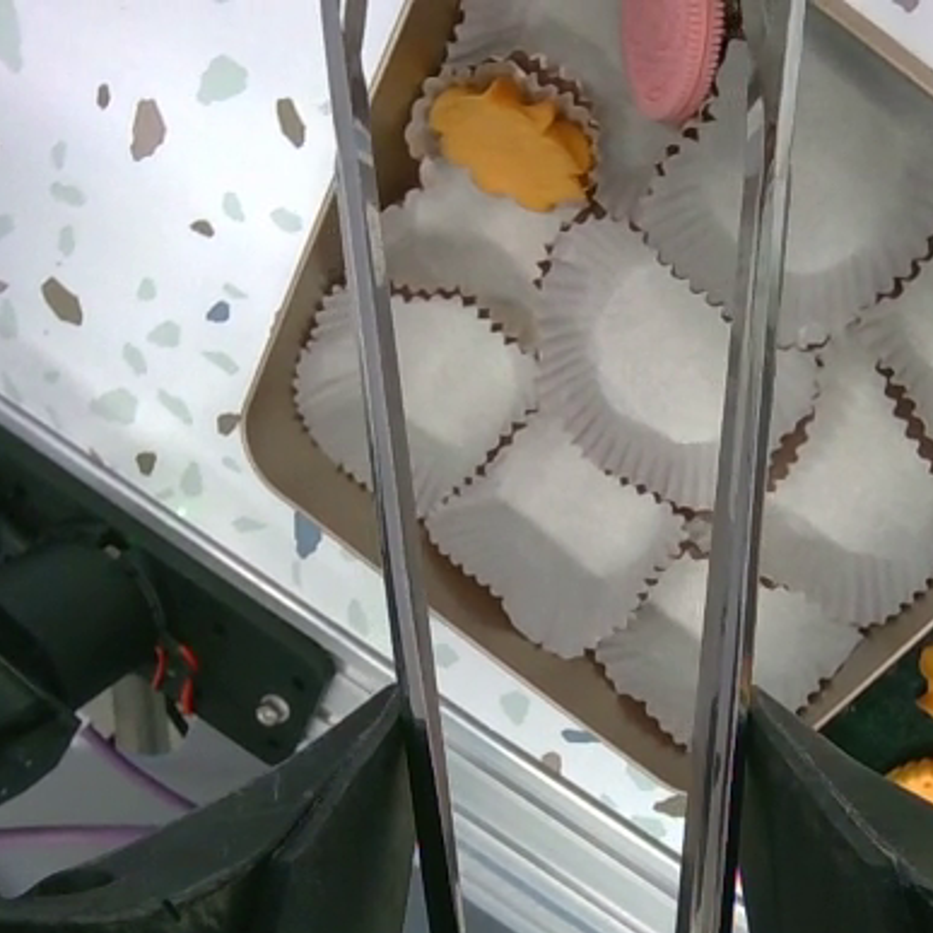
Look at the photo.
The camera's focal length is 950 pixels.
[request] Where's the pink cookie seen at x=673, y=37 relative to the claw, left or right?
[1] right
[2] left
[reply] [1] right
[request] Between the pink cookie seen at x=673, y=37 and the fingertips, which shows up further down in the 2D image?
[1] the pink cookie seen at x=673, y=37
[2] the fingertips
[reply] [2] the fingertips
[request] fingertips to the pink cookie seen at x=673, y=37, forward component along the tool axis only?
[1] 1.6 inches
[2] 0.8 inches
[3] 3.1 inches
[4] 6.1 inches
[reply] [4] 6.1 inches
